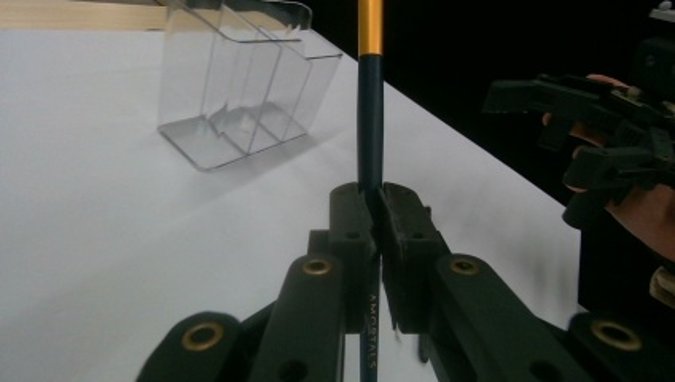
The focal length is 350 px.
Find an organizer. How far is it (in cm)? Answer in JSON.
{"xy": [249, 66], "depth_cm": 21.1}
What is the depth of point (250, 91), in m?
0.228
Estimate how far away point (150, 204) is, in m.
0.212
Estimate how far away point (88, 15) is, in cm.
36.3
